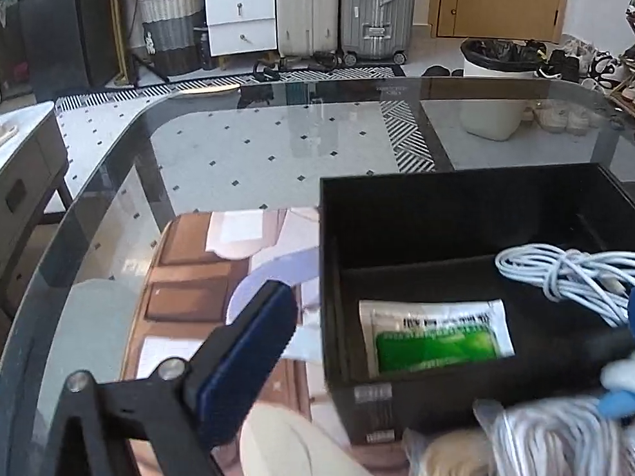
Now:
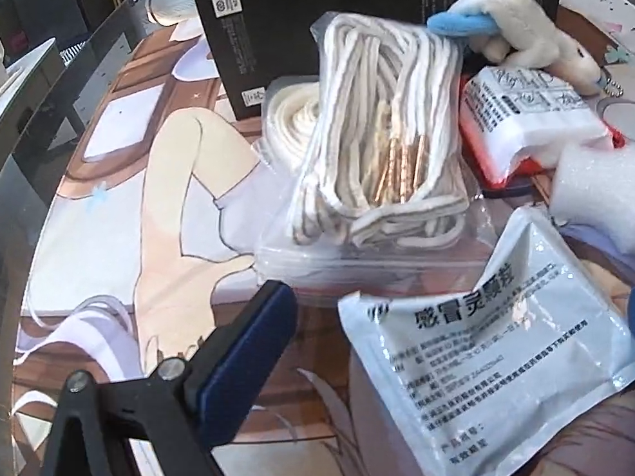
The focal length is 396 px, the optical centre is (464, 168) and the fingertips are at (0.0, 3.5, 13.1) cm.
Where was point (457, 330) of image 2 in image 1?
out of view
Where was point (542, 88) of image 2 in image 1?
out of view
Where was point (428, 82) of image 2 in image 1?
[605, 474]
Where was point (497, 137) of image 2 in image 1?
out of view
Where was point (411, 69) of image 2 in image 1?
[588, 461]
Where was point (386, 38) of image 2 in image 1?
[561, 429]
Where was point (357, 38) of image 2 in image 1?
[542, 437]
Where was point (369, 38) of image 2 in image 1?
[550, 434]
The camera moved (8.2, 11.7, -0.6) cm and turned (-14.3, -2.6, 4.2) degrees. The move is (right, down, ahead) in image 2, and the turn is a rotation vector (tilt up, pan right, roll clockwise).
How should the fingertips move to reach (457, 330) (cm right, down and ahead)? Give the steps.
In image 1: out of view, so can't triangulate
Depth ≈ 10.7 cm
Right of the camera ≈ -0.2 cm
Down from the camera ≈ 4.7 cm
From the fingertips = (right, down, depth) - fingertips = (-0.2, 4.7, 10.7) - (0.0, 3.5, 13.1) = (-0.2, 1.2, -2.4) cm
Between the fingers? maybe
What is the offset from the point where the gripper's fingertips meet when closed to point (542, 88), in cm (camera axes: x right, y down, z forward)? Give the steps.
In image 1: out of view, so can't triangulate
Depth ≈ 16.4 cm
Right of the camera = (x - centre x) * depth / focal length = (542 - 464) * 16.4 / 396 = 3.2 cm
Down from the camera = (y - centre y) * depth / focal length = (88 - 168) * 16.4 / 396 = -3.3 cm
From the fingertips = (right, down, depth) - fingertips = (3.2, -3.3, 16.4) - (0.0, 3.5, 13.1) = (3.2, -6.8, 3.3) cm
Between the fingers? no
